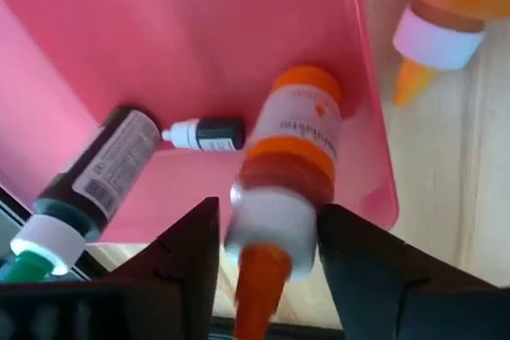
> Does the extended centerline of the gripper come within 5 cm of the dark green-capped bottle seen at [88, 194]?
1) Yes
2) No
2)
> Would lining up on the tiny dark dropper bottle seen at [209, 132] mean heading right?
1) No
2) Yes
1)
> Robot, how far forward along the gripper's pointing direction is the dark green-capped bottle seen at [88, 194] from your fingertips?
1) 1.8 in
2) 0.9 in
1)
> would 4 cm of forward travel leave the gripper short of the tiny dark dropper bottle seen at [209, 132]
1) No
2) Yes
2)
